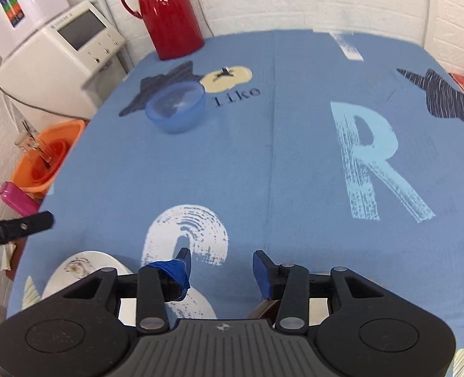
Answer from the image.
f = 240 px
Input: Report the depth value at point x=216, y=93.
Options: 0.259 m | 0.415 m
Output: 0.415 m
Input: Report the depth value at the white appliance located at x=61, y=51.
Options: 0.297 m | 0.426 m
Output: 0.426 m
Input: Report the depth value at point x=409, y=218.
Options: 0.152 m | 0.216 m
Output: 0.216 m
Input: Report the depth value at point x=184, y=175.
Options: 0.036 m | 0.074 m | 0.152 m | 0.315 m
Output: 0.315 m
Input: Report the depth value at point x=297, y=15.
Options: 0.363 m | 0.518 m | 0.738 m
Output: 0.518 m
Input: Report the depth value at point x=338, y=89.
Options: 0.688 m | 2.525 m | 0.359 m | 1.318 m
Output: 0.359 m
